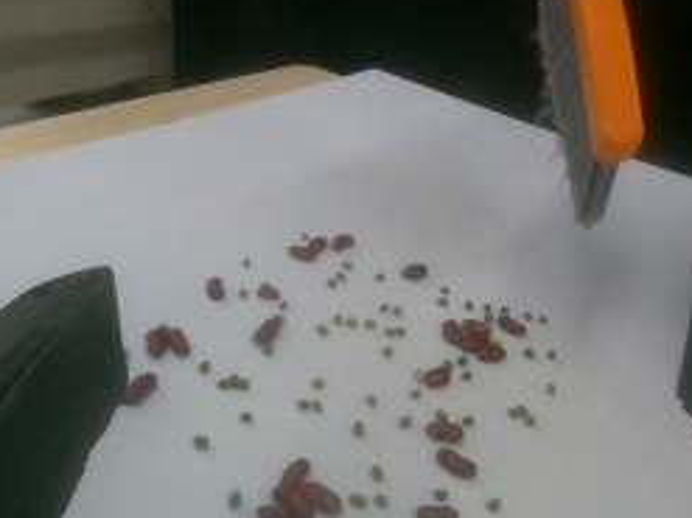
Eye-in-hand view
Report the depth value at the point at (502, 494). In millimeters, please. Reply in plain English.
The depth of the point at (502, 494) is 232 mm.

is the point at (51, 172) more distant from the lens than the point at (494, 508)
yes

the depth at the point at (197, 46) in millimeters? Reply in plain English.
Along the camera's viewing axis, the point at (197, 46) is 1550 mm out.

